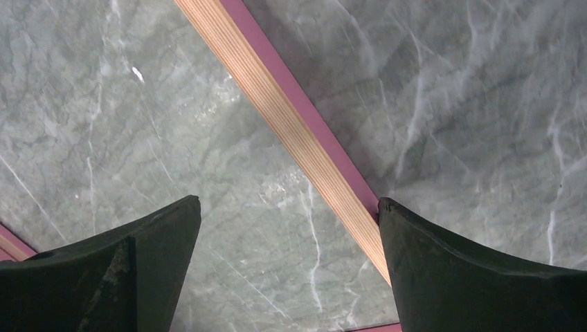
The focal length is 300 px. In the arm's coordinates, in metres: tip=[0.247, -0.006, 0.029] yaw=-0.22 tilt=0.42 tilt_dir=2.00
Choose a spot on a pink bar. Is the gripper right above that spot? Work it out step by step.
Pink bar: at (314, 120)
Where the gripper would land: (299, 177)
Gap right in the image ≈ 0.009 m
Gap up in the image ≈ 0.038 m
Image right, in the arm's axes = (cos(yaw), sin(yaw)) = (cos(-0.22), sin(-0.22)) = (0.976, -0.218)
Image up, in the arm's axes = (-sin(yaw), cos(yaw)) = (0.218, 0.976)
Move = gap right × image right + gap up × image up = 0.009 × (0.976, -0.218) + 0.038 × (0.218, 0.976) = (0.017, 0.035) m
Target = tip + move = (0.247, -0.006) + (0.017, 0.035) = (0.264, 0.029) m
Length of the move = √(0.017² + 0.035²) = 0.039 m
Lined up (within 0.02 m)? 0.039 ≥ 0.02, so no
